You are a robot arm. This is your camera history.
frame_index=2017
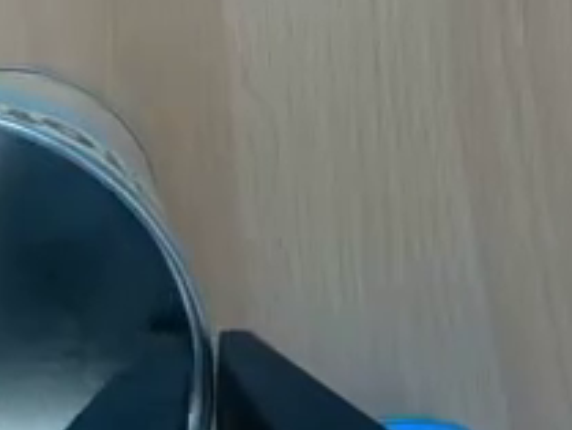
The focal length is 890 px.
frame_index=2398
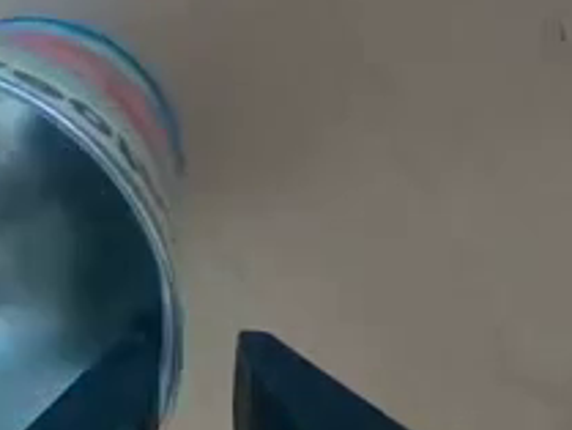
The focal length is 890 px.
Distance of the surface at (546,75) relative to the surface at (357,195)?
4.6 cm
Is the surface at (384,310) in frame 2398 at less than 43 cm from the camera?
Yes
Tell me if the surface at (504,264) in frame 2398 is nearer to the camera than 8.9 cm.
No
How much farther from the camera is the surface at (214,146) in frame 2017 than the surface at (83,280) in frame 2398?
7.3 cm
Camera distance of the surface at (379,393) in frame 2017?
22.0 cm
